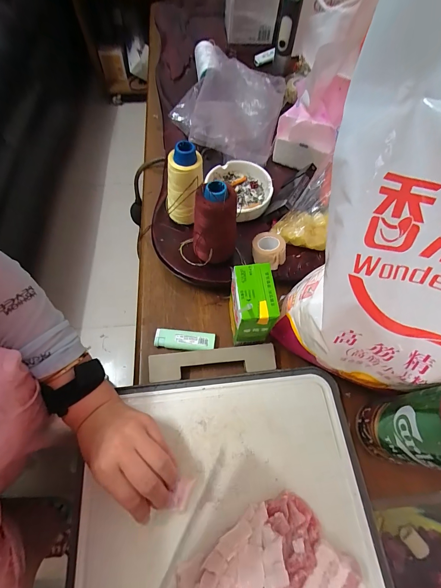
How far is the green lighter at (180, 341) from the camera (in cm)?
38.2
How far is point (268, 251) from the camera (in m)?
0.374
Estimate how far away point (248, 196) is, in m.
0.432
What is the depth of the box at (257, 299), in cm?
34.7
